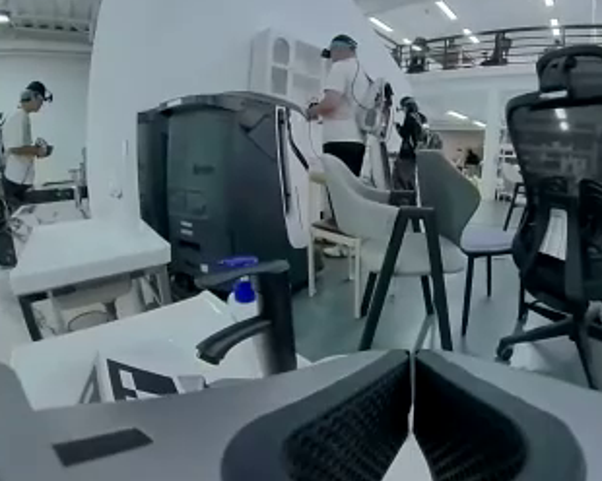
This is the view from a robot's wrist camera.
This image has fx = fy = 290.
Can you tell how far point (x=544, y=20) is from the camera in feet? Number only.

11.4

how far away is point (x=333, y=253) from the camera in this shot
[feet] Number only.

7.5

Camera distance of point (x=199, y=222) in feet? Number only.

4.7

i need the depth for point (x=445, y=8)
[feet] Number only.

15.7

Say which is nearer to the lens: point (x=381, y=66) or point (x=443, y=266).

point (x=443, y=266)

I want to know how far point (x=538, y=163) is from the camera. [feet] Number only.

2.3

